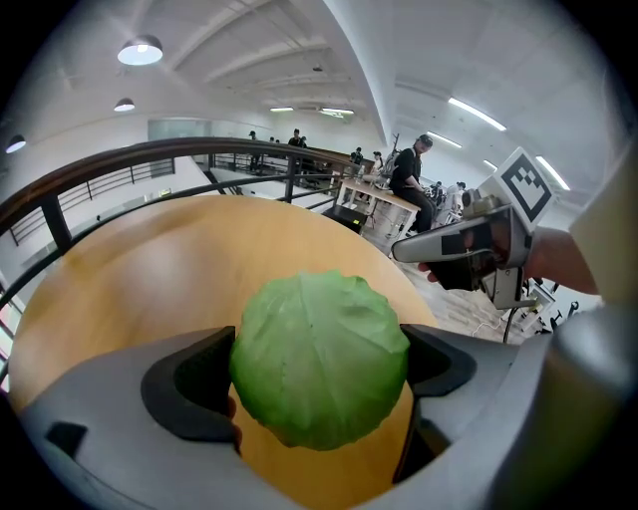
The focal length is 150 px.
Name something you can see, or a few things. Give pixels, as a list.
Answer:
- cabbage (319,359)
- railing (151,159)

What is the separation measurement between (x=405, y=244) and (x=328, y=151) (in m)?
7.202

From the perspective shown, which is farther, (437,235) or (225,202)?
(225,202)

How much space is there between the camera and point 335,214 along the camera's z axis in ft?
4.679

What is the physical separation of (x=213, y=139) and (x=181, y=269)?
0.679m

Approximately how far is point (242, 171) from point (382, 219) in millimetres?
5030

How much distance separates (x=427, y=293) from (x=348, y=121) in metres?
6.823

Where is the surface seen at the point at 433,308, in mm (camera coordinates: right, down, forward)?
(1289, 626, 1420)

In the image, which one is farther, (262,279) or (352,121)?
(352,121)

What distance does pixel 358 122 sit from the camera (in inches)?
192.25

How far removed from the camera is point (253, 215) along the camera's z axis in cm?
43.5

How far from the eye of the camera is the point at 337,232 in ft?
1.498

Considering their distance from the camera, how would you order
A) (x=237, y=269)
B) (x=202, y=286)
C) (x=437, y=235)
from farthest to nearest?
(x=237, y=269) > (x=202, y=286) > (x=437, y=235)

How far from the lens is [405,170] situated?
5.533 ft

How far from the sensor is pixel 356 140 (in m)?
5.331

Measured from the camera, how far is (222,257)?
0.263 metres

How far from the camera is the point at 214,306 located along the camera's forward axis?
0.182 metres

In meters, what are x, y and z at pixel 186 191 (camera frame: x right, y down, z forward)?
(-0.608, -0.283, 0.527)
